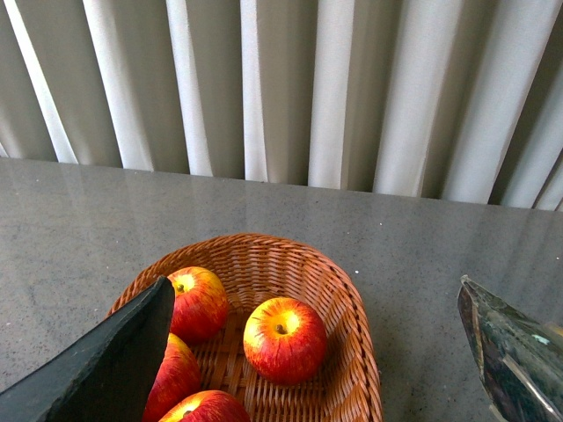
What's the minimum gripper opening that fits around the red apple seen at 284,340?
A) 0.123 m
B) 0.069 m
B)
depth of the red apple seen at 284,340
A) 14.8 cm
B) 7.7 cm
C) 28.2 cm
C)
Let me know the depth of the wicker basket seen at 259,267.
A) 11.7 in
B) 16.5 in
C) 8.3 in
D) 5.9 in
B)
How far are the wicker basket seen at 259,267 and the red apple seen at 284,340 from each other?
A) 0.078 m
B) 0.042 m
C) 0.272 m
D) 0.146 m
D)
